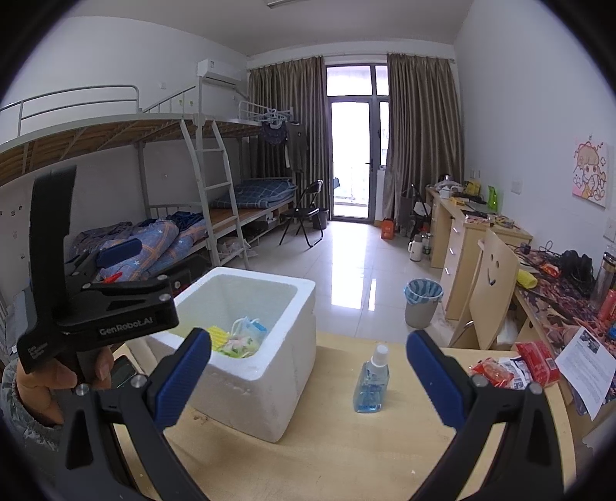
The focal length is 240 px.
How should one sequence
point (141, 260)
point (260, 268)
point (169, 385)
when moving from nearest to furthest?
point (169, 385) < point (141, 260) < point (260, 268)

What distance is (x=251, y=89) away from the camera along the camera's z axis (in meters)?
3.145

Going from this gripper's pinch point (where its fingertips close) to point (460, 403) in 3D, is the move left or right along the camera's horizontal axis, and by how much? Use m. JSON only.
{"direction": "right", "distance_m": 0.052}

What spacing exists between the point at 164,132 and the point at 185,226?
102.3 cm

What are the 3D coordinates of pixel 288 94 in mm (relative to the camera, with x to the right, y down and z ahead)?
(-318, -2626, 3014)

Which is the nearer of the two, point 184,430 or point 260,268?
point 184,430

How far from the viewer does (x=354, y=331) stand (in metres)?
1.512

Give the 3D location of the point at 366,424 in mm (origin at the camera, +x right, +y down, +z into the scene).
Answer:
(82, 229, 271)

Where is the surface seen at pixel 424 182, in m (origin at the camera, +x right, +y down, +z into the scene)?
(1.629, -1.124, 2.910)

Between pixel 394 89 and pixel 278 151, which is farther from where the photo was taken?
pixel 278 151

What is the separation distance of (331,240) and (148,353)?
9.213ft

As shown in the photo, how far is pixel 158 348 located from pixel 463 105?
379.2cm

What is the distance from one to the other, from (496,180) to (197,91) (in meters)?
2.756

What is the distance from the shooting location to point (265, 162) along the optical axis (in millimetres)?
3633

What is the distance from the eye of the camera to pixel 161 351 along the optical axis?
0.723ft

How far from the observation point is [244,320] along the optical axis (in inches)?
12.27

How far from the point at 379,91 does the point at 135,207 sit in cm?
360.9

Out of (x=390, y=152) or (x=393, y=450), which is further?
(x=390, y=152)

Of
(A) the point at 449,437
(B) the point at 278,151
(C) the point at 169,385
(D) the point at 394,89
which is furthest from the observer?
(B) the point at 278,151

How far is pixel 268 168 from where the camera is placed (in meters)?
3.658

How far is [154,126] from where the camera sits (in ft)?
4.517

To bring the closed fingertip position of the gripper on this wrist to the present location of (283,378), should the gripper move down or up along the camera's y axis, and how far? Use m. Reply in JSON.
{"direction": "down", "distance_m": 0.087}

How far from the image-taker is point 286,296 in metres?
0.327

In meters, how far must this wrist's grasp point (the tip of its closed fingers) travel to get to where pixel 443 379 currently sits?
0.077

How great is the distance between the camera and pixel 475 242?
3.991 feet

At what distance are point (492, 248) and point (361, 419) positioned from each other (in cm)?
83.4

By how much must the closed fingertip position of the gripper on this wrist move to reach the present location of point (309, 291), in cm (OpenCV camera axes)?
(0.1, 0.1, 17.2)
